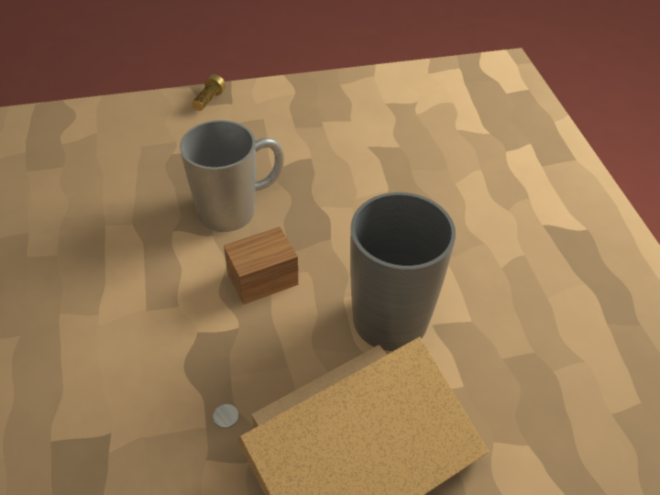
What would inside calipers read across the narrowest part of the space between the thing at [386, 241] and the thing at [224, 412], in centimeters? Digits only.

13

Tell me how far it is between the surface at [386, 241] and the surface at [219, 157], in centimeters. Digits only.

21

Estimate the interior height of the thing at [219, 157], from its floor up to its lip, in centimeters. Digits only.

9

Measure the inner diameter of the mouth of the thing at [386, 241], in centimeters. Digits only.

8

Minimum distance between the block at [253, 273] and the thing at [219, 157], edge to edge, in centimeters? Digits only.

5

